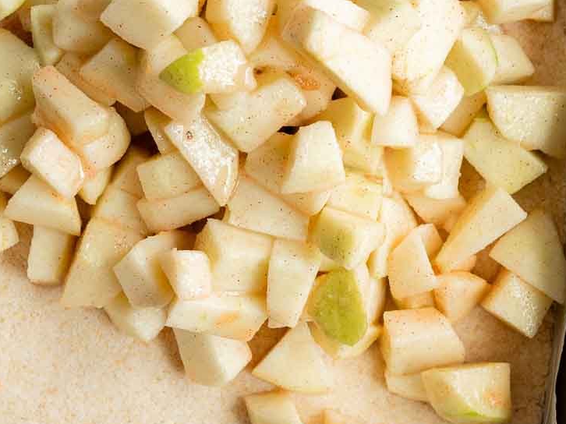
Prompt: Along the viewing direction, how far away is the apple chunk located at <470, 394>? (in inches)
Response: 23

